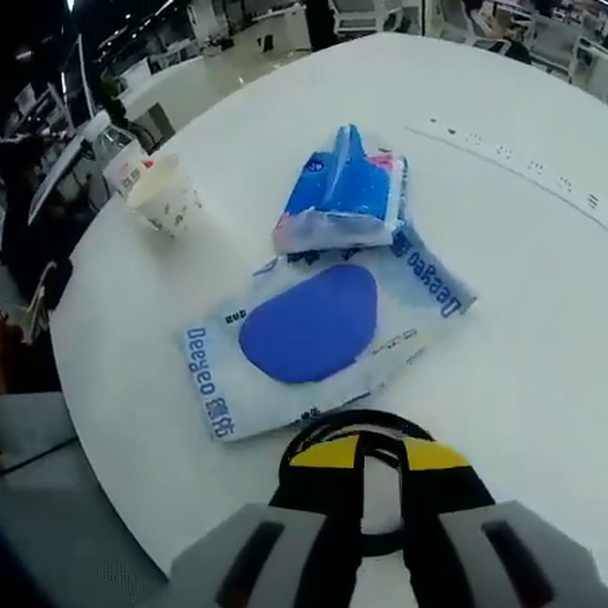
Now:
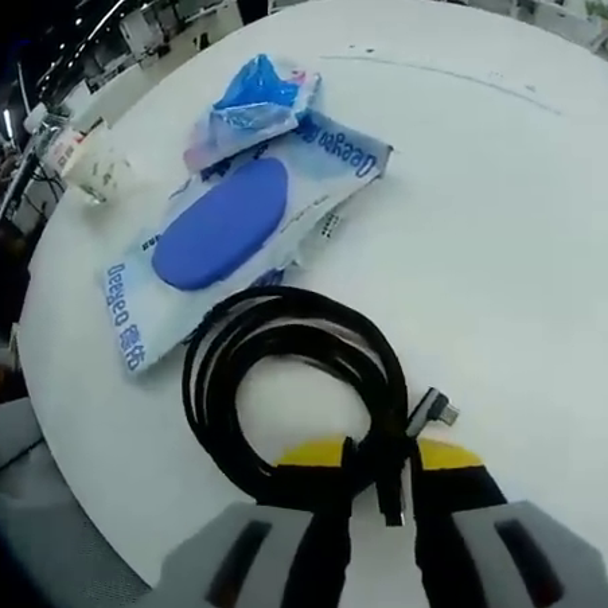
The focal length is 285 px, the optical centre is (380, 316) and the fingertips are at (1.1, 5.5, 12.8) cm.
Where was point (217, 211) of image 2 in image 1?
[308, 313]
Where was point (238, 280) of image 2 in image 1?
[330, 386]
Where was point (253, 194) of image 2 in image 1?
[345, 307]
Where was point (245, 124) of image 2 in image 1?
[341, 227]
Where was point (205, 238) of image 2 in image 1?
[298, 339]
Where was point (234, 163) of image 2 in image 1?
[324, 257]
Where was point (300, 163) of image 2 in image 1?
[390, 282]
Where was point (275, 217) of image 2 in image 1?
[365, 337]
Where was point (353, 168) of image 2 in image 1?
[438, 304]
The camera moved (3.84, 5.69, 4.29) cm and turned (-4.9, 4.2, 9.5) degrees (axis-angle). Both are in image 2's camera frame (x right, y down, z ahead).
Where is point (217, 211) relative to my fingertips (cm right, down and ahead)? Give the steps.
Same point in image 1: (308, 313)
Lens distortion: too large to triangulate
Depth by eye ~ 14.9 cm
Right of the camera ~ -10.3 cm
Down from the camera ~ -6.6 cm
Offset = (right, down, depth) - fingertips = (-10.3, -6.6, 14.9) - (1.1, 5.5, 12.8) = (-11.4, -12.1, 2.1) cm
If I closed now, would that point be between the fingertips? no
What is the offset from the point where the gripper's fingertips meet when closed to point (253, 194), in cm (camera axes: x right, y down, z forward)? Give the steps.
Same point in image 1: (345, 307)
Lens distortion: too large to triangulate
Depth by eye ~ 15.0 cm
Right of the camera ~ -7.7 cm
Down from the camera ~ -7.5 cm
Offset = (right, down, depth) - fingertips = (-7.7, -7.5, 15.0) - (1.1, 5.5, 12.8) = (-8.8, -13.0, 2.2) cm
If I closed now, would that point be between the fingertips? no
